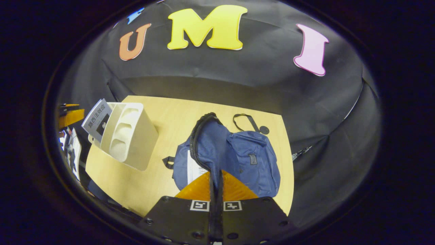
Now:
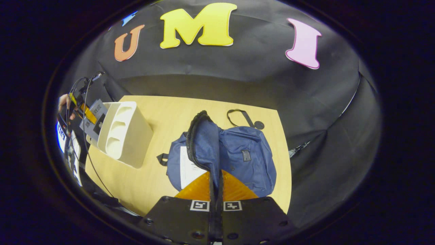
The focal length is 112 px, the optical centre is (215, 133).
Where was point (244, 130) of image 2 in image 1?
[251, 135]
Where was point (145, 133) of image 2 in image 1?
[150, 135]
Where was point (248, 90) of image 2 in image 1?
[254, 94]
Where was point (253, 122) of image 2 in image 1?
[258, 127]
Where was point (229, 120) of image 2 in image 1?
[235, 124]
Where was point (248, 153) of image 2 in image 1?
[254, 157]
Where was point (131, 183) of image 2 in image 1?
[134, 186]
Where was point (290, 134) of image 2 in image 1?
[293, 139]
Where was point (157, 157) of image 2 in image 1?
[163, 160]
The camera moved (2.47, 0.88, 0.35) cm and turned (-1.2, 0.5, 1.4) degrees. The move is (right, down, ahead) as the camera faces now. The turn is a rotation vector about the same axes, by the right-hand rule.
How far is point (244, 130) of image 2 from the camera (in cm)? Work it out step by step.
Match in image 1: (251, 135)
Lens distortion: small
With the camera's turn undone = (251, 135) rotated by (1.2, -0.5, -1.4) degrees = (250, 132)
Parallax in x = 250 - 244 = 6 px, too small to triangulate
Depth by eye ~ 45.6 cm
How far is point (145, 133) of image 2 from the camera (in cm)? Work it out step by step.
Match in image 1: (150, 135)
Lens distortion: too large to triangulate
Depth by eye ~ 40.7 cm
